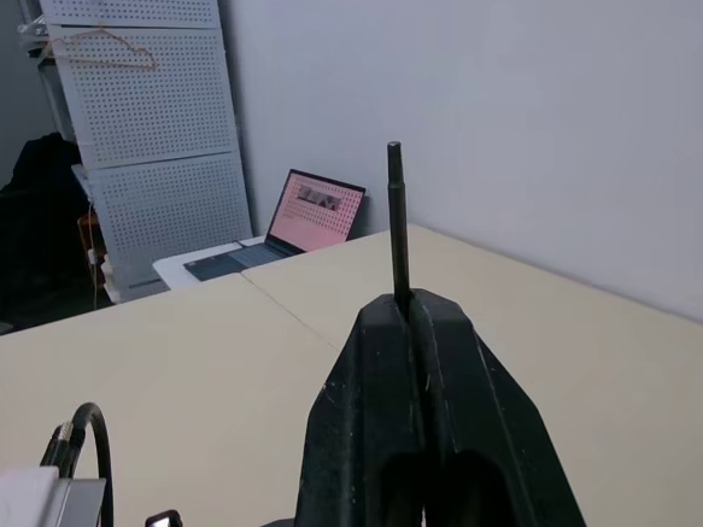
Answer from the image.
Prompt: Compute the depth of the spot at pixel 72,42 in camera coordinates. (in mm) No need to be exact.
Response: About 1192 mm.

Prompt: What depth would a depth sensor at the camera report for the spot at pixel 271,298 (mm)? No need to be exact.
Response: About 680 mm.

Prompt: What is the distance between the camera and the spot at pixel 432,392 (mm)? No need to be exact.
Response: About 67 mm.

